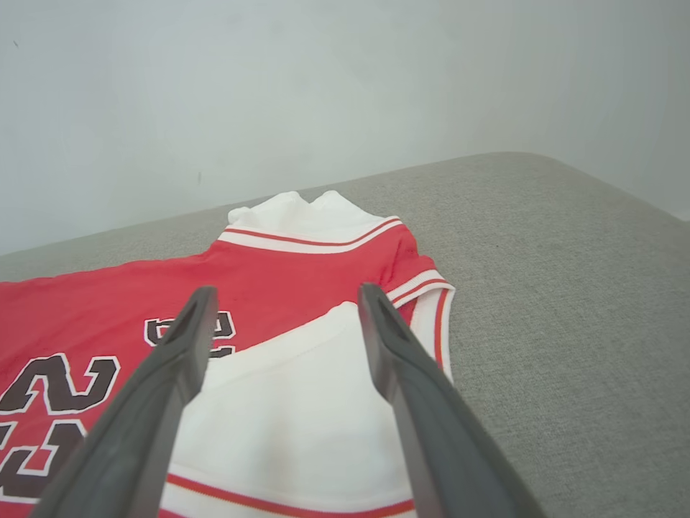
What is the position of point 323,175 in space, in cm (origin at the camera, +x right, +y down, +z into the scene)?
(-3.8, -14.0, 60.7)

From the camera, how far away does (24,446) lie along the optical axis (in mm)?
166

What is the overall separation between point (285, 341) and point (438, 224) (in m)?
0.18

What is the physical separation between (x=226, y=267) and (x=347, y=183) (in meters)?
0.22

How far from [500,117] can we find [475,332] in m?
0.51

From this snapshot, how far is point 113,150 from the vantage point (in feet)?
1.75

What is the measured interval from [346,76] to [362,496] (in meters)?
0.54

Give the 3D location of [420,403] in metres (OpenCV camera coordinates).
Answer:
(0.015, 0.029, 0.071)

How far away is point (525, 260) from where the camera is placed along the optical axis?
10.48 inches

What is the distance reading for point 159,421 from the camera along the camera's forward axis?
6.3cm

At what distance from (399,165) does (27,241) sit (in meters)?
0.68

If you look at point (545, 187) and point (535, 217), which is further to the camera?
point (545, 187)

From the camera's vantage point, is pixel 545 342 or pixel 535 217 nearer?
pixel 545 342

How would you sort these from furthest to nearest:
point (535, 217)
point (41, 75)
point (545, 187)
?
point (41, 75)
point (545, 187)
point (535, 217)

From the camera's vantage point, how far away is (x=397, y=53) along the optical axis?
54.1 centimetres

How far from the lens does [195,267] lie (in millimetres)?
283

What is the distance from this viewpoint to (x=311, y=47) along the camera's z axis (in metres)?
0.52

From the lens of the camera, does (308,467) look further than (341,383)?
No

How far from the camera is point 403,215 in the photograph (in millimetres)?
340

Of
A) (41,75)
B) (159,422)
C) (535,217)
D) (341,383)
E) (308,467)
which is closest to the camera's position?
(159,422)

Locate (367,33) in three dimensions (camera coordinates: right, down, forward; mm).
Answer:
(30, -316, 523)

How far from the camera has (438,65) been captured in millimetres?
558

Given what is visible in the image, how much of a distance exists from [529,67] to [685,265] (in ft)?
1.45
